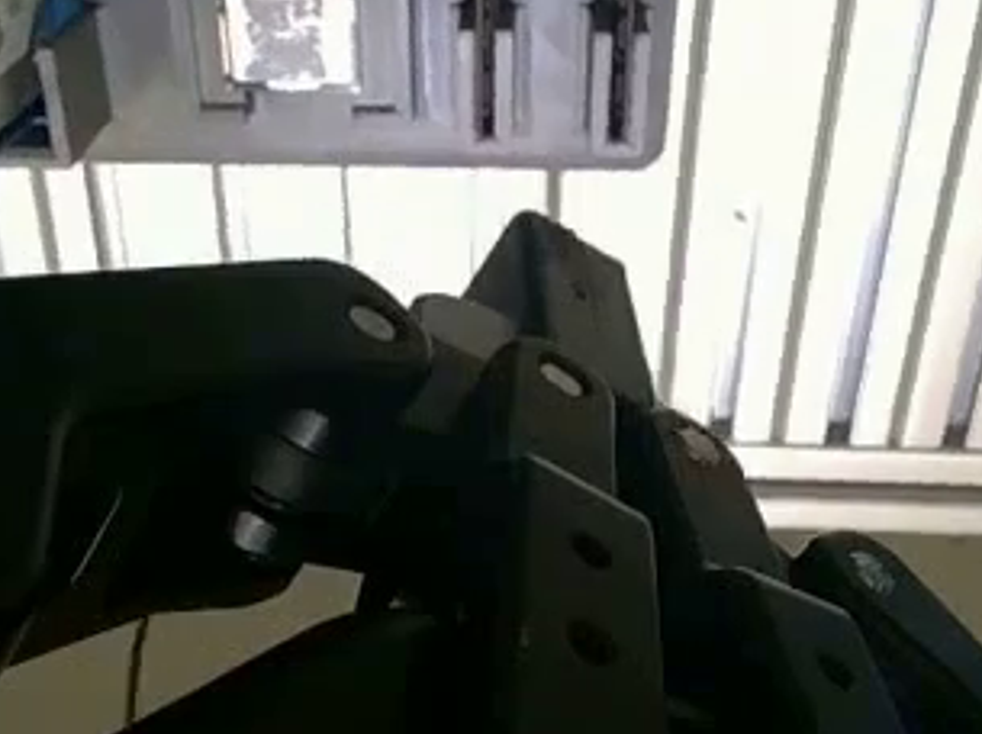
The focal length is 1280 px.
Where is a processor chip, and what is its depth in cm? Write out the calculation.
Pixel: (291, 11)
Edge pixels: (223, 25), (355, 25)
Size in the image = 355 - 223 = 132 px
Real size ~ 3.6 cm
Depth = focal length * real size / size in the image = 1280 * 3.6 / 132 = 34.9 cm
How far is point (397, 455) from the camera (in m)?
0.110
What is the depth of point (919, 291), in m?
0.401
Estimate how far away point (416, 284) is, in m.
0.403
